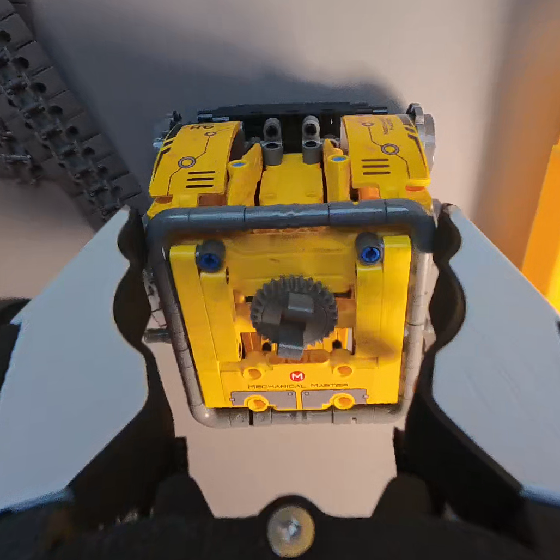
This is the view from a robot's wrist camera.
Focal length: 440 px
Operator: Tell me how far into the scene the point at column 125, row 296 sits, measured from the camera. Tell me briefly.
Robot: 97 mm or so.
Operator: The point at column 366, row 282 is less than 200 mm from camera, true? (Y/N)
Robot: Y
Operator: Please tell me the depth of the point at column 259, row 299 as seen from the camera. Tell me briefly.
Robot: That's 135 mm.
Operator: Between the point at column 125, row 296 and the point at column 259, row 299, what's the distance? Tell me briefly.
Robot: Close to 47 mm.
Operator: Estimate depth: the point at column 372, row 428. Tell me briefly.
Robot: Around 341 mm.
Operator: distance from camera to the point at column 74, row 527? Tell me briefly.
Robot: About 63 mm.
